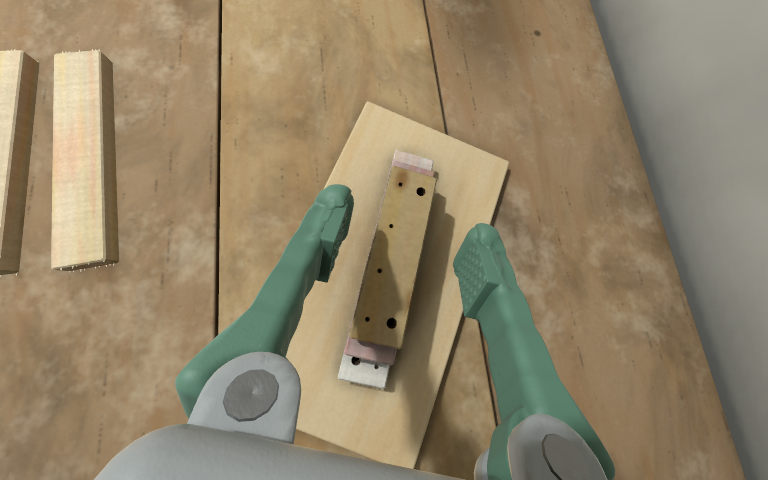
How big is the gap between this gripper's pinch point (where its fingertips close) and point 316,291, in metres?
0.075

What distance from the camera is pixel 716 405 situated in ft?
0.638

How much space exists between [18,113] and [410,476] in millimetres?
297

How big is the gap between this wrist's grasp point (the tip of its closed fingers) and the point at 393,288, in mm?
33

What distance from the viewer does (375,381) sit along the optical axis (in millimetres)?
155

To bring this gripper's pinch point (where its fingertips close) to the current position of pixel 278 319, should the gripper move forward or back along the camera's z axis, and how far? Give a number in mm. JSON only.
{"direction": "back", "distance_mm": 67}

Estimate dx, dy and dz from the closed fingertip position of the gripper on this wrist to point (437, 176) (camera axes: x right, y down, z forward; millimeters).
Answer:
(28, -42, 64)

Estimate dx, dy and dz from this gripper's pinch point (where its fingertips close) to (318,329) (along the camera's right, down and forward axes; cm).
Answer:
(-5.2, 6.0, 3.3)

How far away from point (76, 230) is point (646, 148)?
1.408 feet

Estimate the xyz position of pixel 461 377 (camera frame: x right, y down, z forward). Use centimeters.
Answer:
(5.1, 9.1, 17.9)

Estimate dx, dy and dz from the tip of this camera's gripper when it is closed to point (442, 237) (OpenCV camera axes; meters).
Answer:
(0.030, 0.002, 0.055)

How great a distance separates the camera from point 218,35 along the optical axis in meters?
0.214

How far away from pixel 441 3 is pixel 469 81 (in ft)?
0.272

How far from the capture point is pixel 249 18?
0.720 ft

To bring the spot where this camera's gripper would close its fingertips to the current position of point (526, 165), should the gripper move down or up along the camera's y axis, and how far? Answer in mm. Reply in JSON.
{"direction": "up", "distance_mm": 56}

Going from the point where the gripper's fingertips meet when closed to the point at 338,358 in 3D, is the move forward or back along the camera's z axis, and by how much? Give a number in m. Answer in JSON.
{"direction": "forward", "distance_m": 0.031}

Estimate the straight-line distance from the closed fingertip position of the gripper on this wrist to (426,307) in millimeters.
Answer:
67

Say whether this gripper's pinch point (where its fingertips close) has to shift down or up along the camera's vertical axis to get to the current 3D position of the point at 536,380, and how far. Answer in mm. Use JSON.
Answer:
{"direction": "down", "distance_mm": 42}

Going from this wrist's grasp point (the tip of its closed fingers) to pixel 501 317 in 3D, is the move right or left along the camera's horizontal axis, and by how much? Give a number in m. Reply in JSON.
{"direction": "right", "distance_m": 0.030}

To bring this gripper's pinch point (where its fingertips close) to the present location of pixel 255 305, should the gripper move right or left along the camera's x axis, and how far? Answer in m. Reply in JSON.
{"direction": "left", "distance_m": 0.044}
